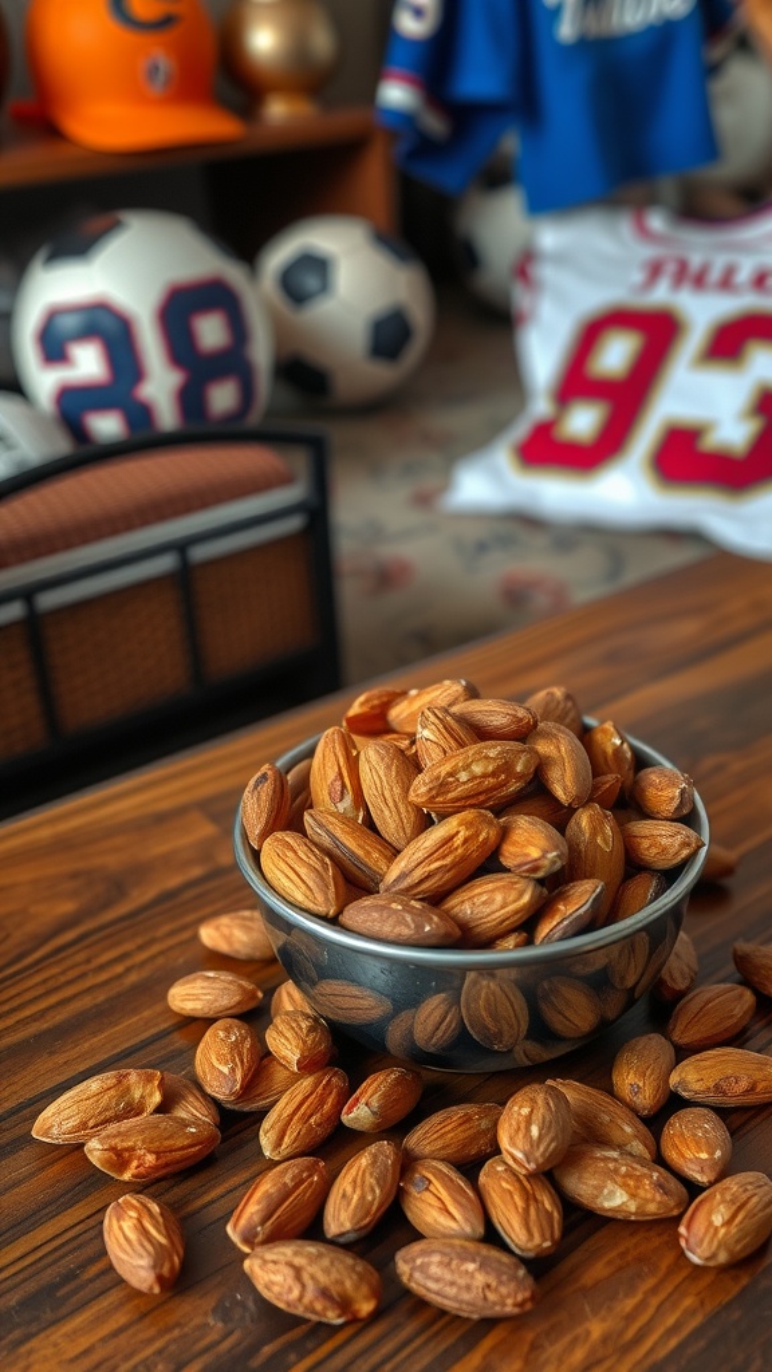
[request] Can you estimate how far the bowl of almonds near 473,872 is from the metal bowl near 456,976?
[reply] Approx. 2.9 cm.
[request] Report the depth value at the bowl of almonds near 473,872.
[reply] Approx. 48.2 cm.
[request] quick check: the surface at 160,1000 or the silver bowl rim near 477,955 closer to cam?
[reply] The silver bowl rim near 477,955.
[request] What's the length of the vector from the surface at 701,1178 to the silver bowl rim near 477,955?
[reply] Approx. 7.5 cm.
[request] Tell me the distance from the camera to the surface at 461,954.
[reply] Approx. 46.0 cm.
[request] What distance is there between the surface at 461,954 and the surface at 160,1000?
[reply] Approx. 11.6 cm.
